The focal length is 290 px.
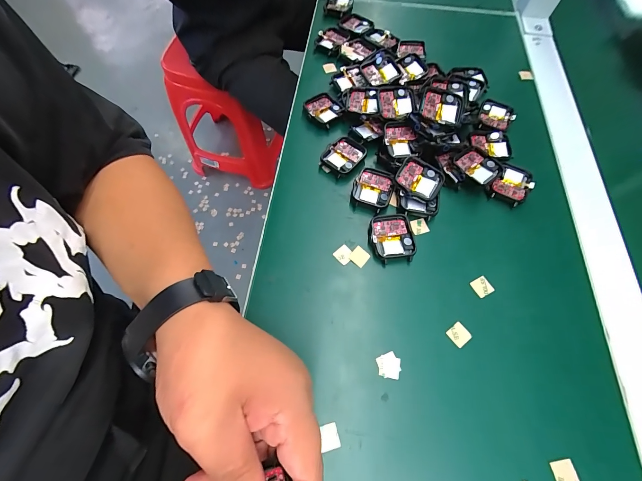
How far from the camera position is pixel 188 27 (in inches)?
24.38

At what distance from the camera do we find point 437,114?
0.291 meters

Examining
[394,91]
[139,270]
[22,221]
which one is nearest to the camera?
[22,221]

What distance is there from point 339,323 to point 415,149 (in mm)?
192

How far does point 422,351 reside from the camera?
0.755 ft

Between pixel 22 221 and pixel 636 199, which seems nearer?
pixel 22 221

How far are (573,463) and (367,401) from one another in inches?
5.69

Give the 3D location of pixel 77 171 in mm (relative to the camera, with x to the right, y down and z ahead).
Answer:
(-195, -56, 231)

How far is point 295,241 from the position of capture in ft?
0.892

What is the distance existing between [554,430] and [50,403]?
0.359 meters

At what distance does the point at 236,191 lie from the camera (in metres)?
1.125

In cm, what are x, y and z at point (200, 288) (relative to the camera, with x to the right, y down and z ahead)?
(-7.5, 3.0, 18.1)

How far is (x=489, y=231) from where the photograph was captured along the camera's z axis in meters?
0.276

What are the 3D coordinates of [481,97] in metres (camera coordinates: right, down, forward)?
(0.186, -0.166, 0.334)

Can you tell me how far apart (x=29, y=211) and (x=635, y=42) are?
160.8 cm

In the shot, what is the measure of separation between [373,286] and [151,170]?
0.775 feet

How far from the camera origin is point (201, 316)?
17.7 centimetres

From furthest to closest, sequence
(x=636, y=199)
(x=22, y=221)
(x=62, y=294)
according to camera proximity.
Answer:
(x=636, y=199) → (x=62, y=294) → (x=22, y=221)

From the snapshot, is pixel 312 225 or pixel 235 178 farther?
pixel 235 178

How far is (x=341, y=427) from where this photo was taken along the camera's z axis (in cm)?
20.8

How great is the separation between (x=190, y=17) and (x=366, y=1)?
366 mm

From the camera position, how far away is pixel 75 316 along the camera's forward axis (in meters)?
0.217

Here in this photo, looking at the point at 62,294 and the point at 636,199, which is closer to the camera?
the point at 62,294
